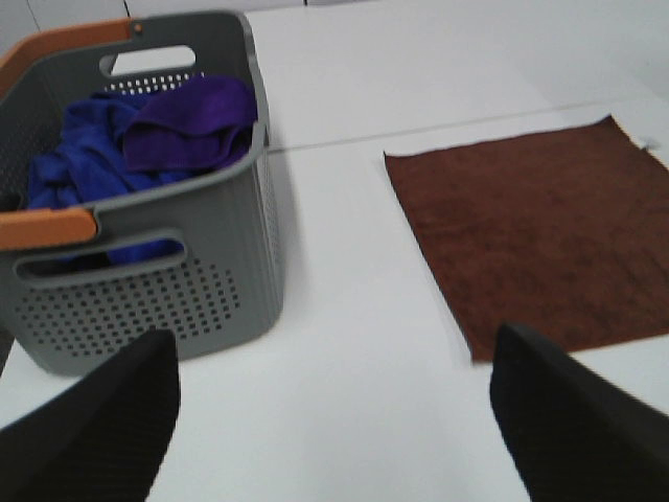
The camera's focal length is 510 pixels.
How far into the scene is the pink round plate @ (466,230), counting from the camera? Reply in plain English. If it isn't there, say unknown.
unknown
